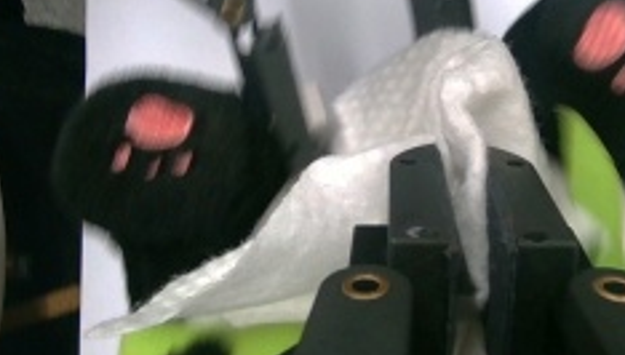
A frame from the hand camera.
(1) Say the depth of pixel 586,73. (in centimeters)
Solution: 11.5
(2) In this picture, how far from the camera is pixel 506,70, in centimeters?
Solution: 10.3
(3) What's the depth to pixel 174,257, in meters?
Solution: 0.116
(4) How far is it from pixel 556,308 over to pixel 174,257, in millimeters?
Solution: 74
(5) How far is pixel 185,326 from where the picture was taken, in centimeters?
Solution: 11.2
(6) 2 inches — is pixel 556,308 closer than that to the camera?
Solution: No.
